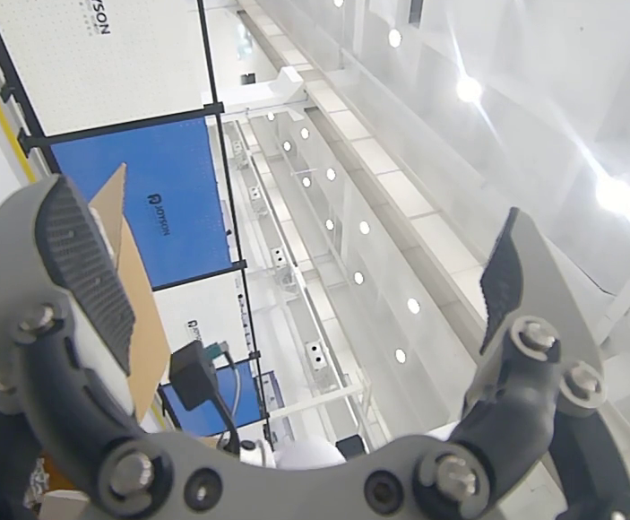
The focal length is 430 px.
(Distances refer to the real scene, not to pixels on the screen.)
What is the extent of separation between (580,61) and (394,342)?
4868 mm

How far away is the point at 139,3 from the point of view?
198.2 cm

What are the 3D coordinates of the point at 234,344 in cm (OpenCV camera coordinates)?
(-82.4, 86.6, 453.9)

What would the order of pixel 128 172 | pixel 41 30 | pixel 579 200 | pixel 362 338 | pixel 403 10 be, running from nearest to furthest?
pixel 41 30, pixel 128 172, pixel 579 200, pixel 403 10, pixel 362 338

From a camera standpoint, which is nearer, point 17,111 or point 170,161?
point 17,111

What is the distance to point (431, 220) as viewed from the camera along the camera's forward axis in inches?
271.84

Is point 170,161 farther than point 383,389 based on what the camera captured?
No

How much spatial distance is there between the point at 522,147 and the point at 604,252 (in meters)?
1.51

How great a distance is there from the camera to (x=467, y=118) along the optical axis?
19.491 feet

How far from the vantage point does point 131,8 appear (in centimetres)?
198.7

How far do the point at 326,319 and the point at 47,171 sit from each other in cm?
573.3

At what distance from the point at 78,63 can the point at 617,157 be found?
484.9cm

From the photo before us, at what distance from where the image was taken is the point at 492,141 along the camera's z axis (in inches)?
224.13

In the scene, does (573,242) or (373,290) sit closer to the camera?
(573,242)

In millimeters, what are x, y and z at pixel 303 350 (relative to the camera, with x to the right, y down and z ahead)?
(-189, 1468, 7364)

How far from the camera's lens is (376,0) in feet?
22.13

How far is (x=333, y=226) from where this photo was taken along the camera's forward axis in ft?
27.96

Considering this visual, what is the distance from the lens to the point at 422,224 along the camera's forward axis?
680.1 centimetres

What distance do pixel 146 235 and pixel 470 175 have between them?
4.79 m

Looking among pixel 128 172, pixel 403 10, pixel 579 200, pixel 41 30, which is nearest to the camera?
pixel 41 30

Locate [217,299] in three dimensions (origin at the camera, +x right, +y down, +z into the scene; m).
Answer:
(-0.877, 0.353, 3.932)

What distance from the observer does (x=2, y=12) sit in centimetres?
179.8

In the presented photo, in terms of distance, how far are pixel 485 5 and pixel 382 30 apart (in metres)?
2.33
